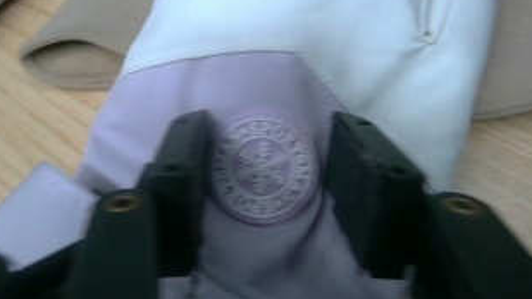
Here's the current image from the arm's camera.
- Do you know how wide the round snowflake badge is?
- 1.0 in
